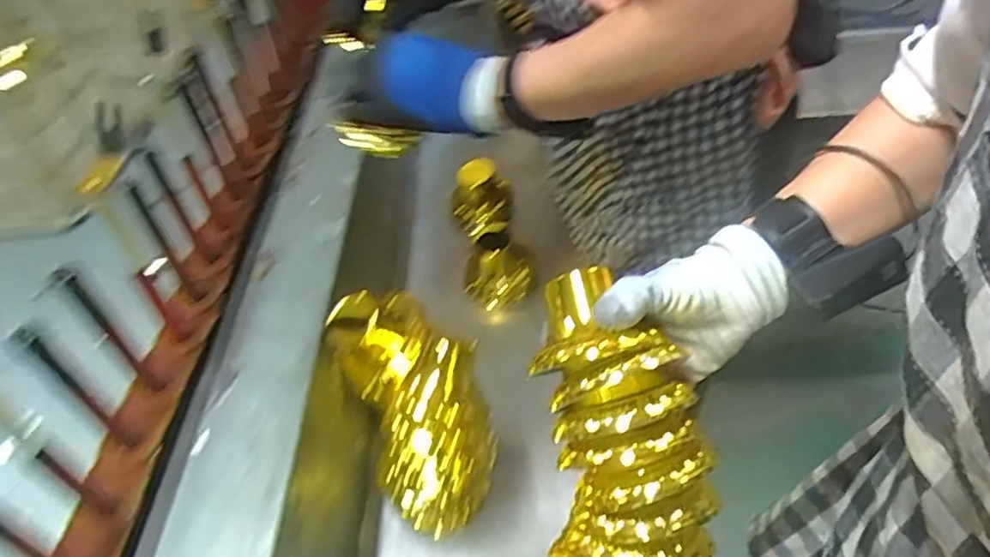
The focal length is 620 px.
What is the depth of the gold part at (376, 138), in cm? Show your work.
Endpoints: (330, 125), (423, 136)
True span ≈ 9.7 cm
Span in the image = √((423 − 330)² + (136 − 125)²) = 94 px
Depth = focal length × true span ÷ span in the image = 620 × 9.7 ÷ 94 = 64.0 cm
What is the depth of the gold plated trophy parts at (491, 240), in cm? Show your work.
Endpoints: (466, 161), (509, 310)
True span ≈ 21.7 cm
Span in the image = √((509 − 466)² + (310 − 161)²) = 155 px
Depth = focal length × true span ÷ span in the image = 620 × 21.7 ÷ 155 = 86.8 cm
